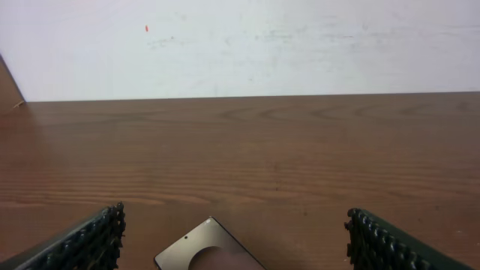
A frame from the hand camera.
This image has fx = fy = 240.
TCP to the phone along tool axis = 102 mm
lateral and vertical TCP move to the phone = Left 33 mm, then down 144 mm
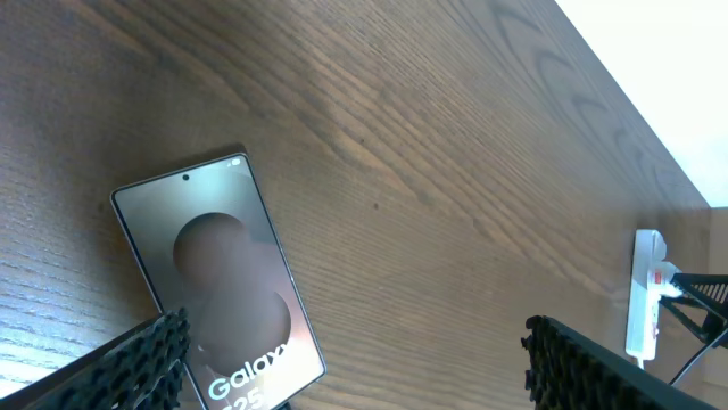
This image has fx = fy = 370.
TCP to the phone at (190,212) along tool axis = 118 mm
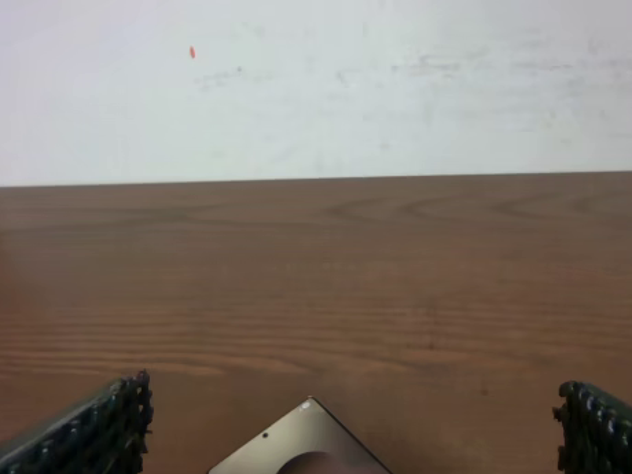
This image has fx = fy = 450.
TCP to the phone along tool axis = 102 mm
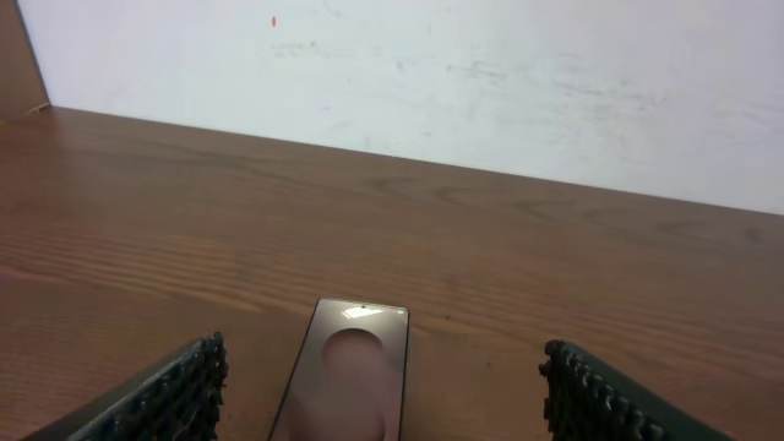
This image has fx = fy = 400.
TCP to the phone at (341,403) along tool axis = 110 mm
